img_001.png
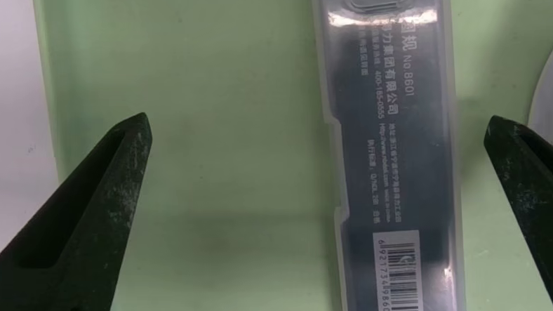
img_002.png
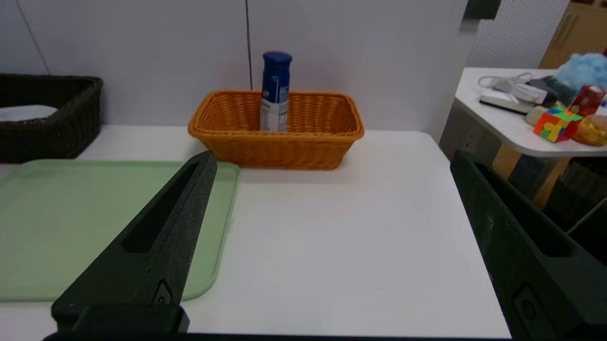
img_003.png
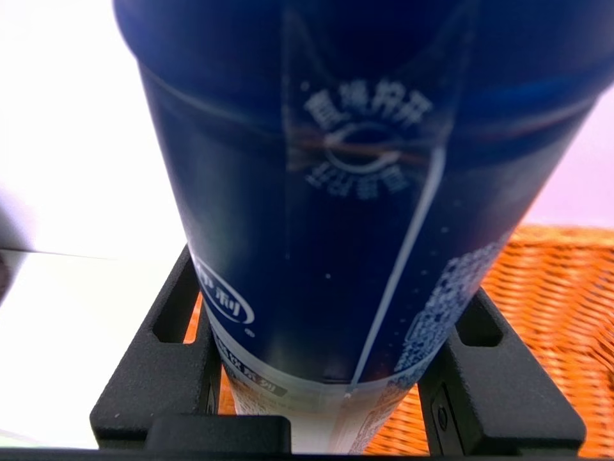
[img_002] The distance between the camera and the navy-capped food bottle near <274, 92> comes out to 20 inches.
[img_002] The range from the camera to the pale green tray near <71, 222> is 17 inches.
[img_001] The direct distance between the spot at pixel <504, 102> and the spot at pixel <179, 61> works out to 4 inches.
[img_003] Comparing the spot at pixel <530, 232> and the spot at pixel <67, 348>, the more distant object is the spot at pixel <67, 348>.
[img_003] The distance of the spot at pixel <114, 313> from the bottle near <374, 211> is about 15 inches.
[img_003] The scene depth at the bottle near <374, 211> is 2 inches.
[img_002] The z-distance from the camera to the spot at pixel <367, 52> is 24 inches.
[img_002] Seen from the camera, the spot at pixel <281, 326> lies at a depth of 13 inches.
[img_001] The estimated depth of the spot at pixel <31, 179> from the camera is 6 inches.
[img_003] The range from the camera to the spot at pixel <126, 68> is 9 inches.
